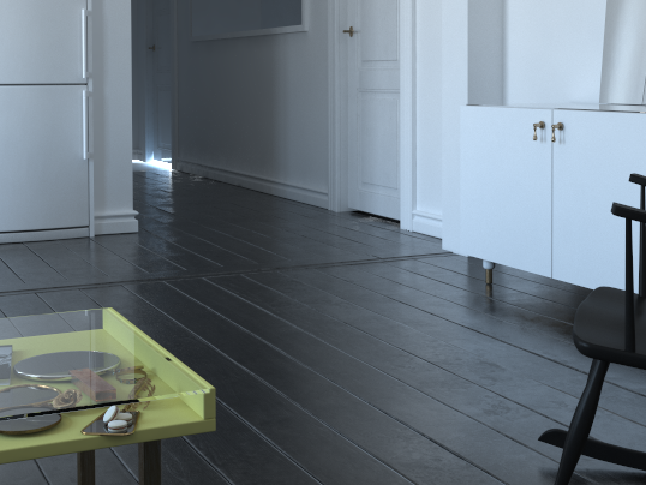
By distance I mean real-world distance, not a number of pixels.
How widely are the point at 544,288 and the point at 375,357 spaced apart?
1256mm

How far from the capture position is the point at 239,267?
476 centimetres

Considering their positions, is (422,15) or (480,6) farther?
(422,15)

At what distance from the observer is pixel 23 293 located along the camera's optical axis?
422cm

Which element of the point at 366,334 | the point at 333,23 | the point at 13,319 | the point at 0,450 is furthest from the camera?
the point at 333,23

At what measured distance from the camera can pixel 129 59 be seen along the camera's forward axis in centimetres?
567

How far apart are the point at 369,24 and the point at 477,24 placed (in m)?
1.45

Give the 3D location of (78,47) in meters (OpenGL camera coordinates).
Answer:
(-1.29, 1.02, -5.47)

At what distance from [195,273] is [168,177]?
442cm

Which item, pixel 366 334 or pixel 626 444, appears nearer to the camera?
pixel 626 444

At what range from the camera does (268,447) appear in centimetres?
252

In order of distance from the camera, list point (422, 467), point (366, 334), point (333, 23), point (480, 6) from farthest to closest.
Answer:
point (333, 23) → point (480, 6) → point (366, 334) → point (422, 467)

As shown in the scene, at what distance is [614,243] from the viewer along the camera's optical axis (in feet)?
11.7

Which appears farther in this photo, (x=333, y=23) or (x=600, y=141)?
(x=333, y=23)

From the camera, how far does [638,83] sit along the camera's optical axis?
4110 mm

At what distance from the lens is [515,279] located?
450 cm

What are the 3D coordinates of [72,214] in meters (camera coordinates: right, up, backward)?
(-1.32, 0.15, -5.58)

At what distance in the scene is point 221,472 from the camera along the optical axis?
2.37 metres

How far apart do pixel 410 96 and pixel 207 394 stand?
4294mm

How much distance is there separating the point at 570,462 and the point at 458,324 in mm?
1775

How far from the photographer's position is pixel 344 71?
257 inches

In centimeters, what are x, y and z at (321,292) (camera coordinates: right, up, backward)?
(-1, -19, -424)

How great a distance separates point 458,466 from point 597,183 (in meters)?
1.53
